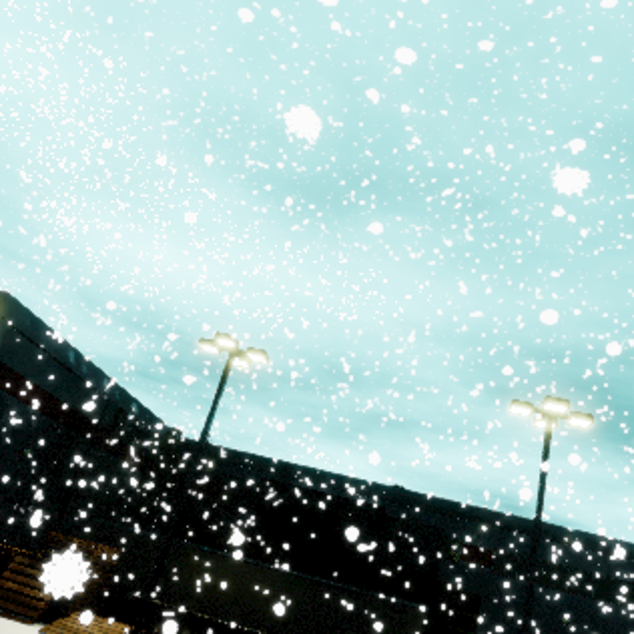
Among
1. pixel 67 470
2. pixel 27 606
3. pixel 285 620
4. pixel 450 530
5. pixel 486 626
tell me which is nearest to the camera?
pixel 27 606

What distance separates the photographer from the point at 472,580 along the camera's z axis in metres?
39.7

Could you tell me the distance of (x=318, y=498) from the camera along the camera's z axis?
3255cm

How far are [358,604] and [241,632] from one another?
16.7 feet

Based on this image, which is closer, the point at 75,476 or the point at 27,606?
the point at 27,606

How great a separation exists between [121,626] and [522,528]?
28151 mm

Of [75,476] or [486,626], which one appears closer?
[75,476]

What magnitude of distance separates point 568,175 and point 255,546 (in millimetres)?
32082

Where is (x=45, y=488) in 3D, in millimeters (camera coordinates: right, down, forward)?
(-13427, 8536, 32355)

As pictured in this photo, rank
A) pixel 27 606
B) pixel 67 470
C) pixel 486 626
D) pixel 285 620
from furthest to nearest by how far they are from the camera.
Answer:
pixel 486 626, pixel 67 470, pixel 285 620, pixel 27 606

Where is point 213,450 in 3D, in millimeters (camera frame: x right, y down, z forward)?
(-7203, 9461, 45740)

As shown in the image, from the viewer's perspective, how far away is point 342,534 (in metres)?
31.6

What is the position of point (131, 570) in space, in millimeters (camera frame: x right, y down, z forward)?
(-7933, 10953, 28039)

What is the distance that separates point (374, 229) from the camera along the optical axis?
5.14 metres

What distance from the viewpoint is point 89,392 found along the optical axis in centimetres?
3458

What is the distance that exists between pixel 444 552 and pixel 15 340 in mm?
28438

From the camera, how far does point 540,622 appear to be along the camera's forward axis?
126 ft

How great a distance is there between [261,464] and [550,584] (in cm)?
1994

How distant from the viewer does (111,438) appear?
3762 centimetres

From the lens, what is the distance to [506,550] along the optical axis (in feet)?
132

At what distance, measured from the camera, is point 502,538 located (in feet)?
133

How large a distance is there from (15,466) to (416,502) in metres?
24.4

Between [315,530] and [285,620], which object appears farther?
[315,530]
